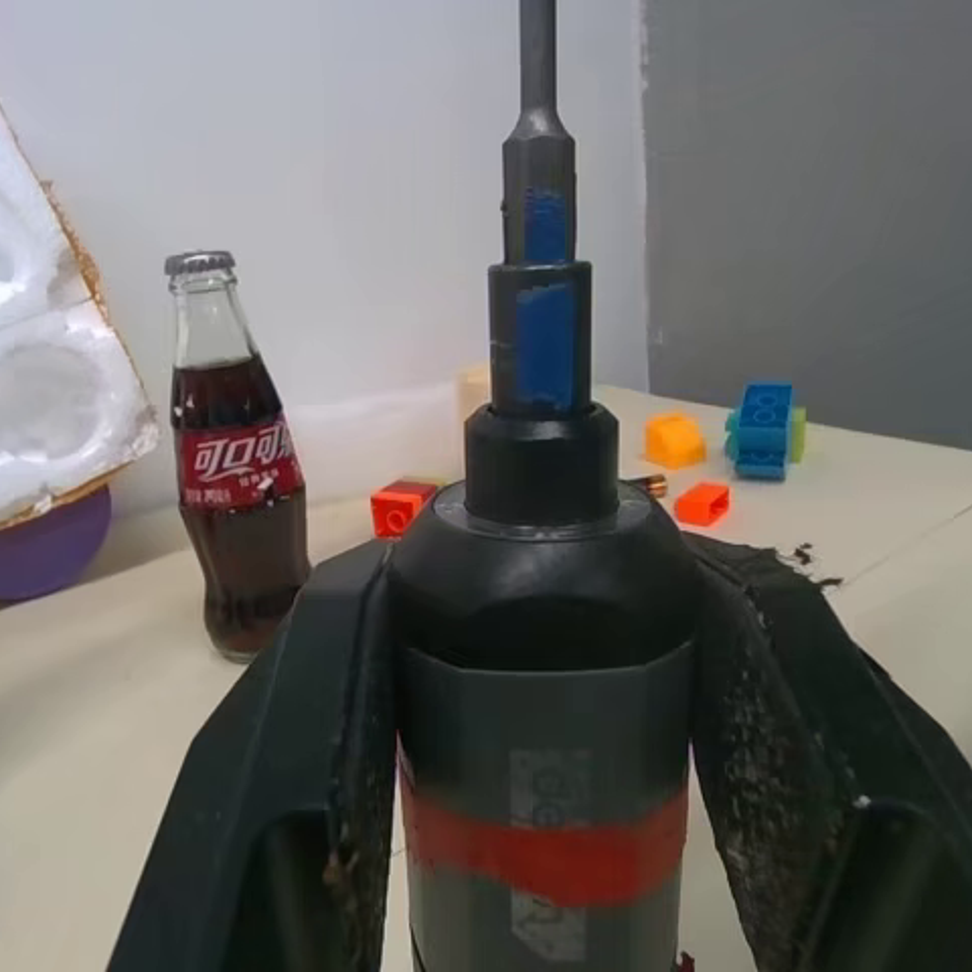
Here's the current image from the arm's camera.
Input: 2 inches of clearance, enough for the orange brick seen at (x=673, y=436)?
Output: yes
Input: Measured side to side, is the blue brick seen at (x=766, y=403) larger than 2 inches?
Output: no
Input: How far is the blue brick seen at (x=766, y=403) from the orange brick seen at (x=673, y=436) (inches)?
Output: 2.6 inches
